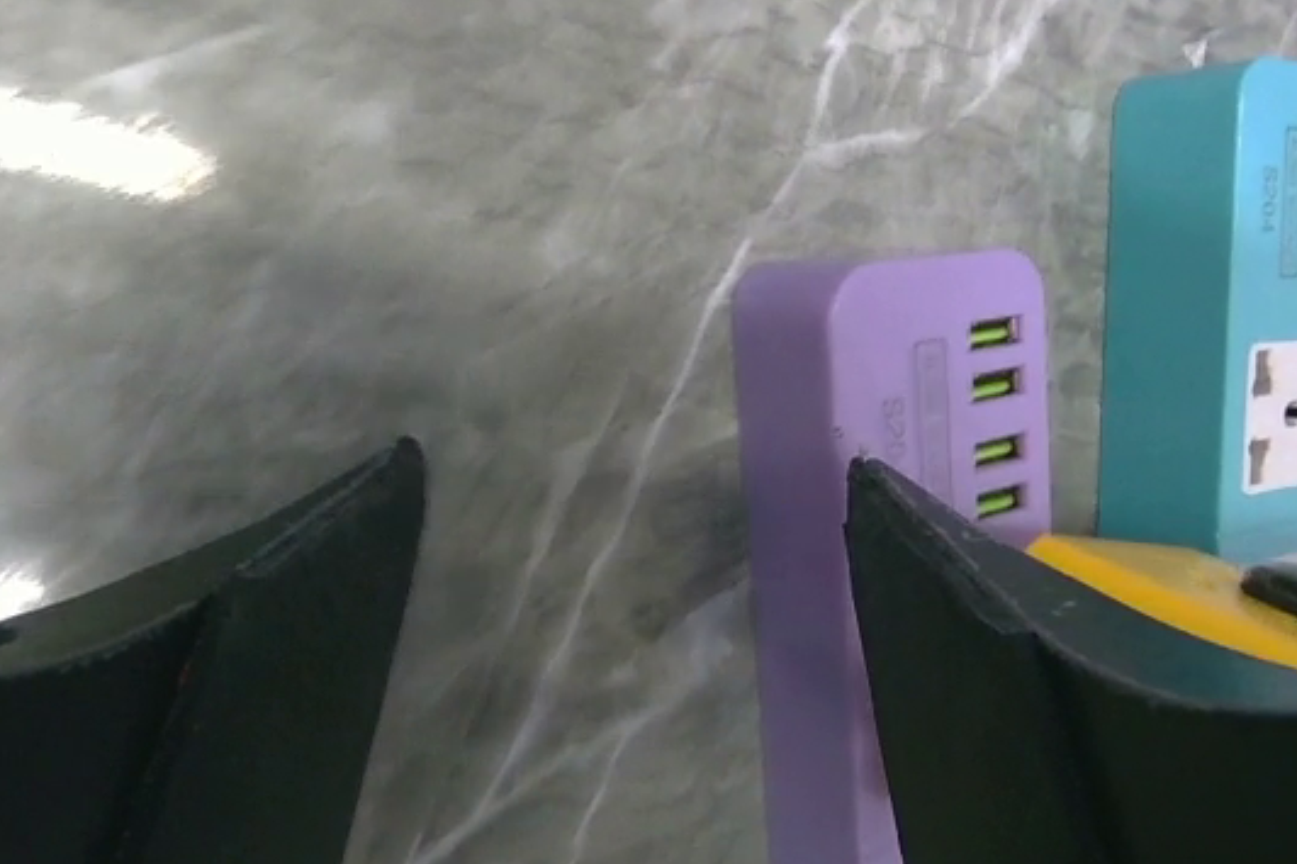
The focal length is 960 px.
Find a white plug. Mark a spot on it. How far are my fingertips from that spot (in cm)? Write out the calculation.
Where the fingertips would meet: at (632, 467), depth: about 14.9 cm
White plug: at (1288, 434), depth: about 21.4 cm
Forward = object depth - fingertip depth = 21.4 - 14.9 = 6.5 cm
Right of the fingertips: about 14.6 cm
Down from the fingertips: about 0.1 cm
Straight-line distance = sqrt(forward^2 + right^2 + down^2) = sqrt(6.5^2 + 14.6^2 + 0.1^2) = 16.0 cm
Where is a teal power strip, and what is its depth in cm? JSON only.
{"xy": [1239, 159], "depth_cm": 19.8}
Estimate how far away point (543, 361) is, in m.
0.163
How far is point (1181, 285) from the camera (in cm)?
21.0
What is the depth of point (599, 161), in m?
0.164
